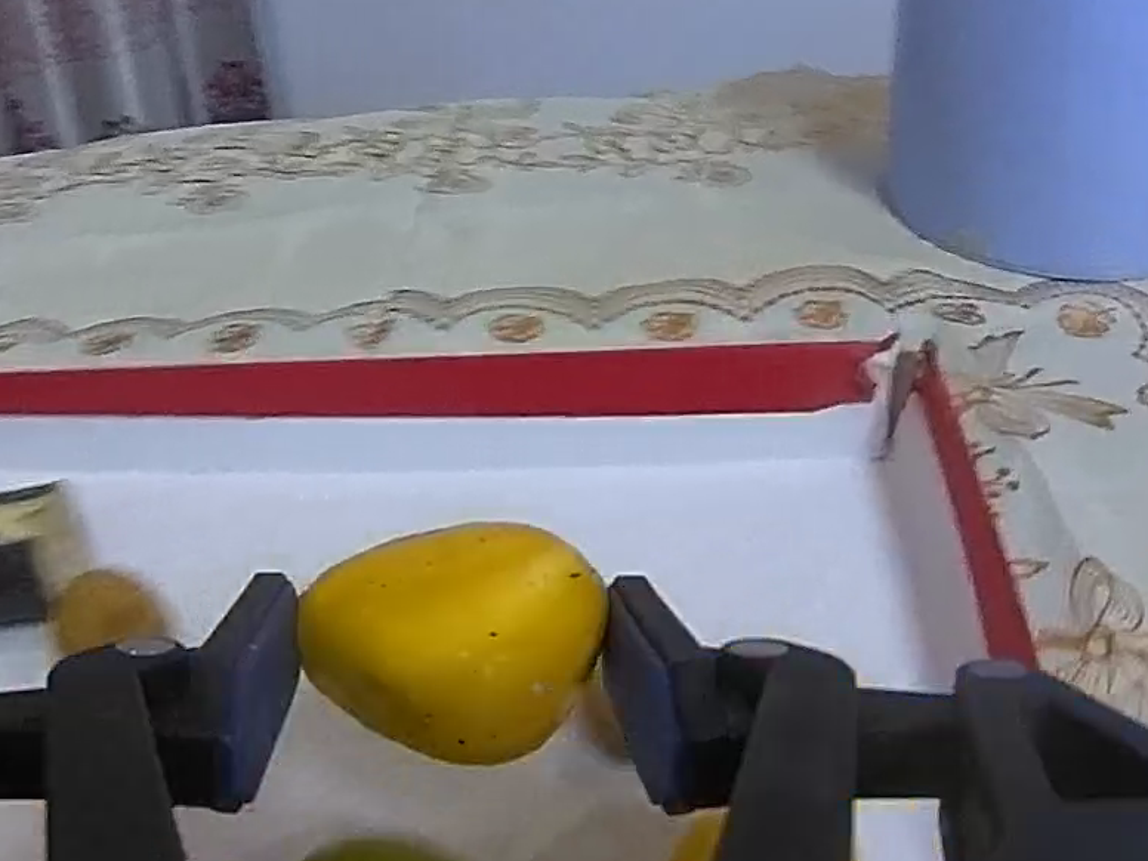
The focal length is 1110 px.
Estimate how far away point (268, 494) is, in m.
0.307
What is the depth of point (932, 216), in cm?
40.8
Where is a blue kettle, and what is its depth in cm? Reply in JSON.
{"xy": [1077, 89], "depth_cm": 34.6}
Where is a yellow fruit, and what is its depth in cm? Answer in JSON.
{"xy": [453, 644], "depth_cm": 12.4}
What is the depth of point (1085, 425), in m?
0.292
